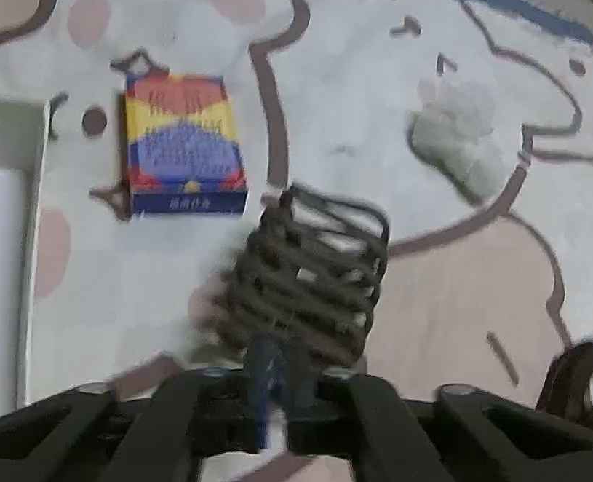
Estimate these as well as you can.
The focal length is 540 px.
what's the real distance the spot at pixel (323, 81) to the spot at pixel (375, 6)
4.1 in
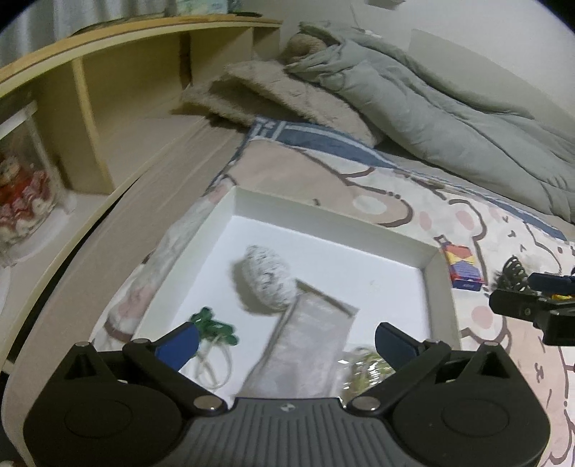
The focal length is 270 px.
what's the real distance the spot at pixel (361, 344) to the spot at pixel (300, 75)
23.0 in
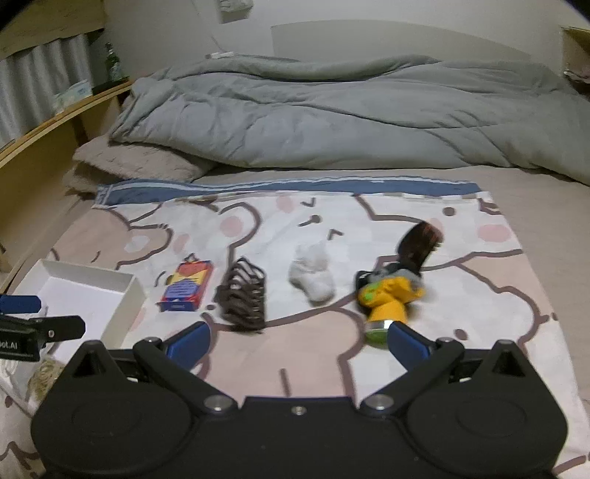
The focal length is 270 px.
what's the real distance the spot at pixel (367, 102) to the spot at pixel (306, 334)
23.2 in
